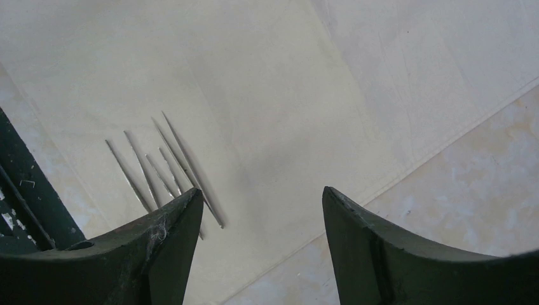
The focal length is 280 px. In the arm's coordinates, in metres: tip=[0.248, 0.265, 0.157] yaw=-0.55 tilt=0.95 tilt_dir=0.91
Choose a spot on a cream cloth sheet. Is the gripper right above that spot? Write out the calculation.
Cream cloth sheet: pixel (315, 95)
Going straight down, the gripper lands at: (245, 183)
Error right in the picture ≈ 0.075 m
Error up in the picture ≈ 0.094 m
Picture right, in the arm's axes = (cos(yaw), sin(yaw)) = (cos(-0.55), sin(-0.55)) = (0.853, -0.523)
Picture up, in the arm's axes = (-sin(yaw), cos(yaw)) = (0.523, 0.853)
Move = error right × picture right + error up × picture up = 0.075 × (0.853, -0.523) + 0.094 × (0.523, 0.853) = (0.113, 0.041) m
Target = tip + move = (0.248, 0.265) + (0.113, 0.041) = (0.361, 0.306) m
Length of the move = √(0.113² + 0.041²) = 0.120 m
Lined up (within 0.02 m)? 0.120 ≥ 0.02, so no
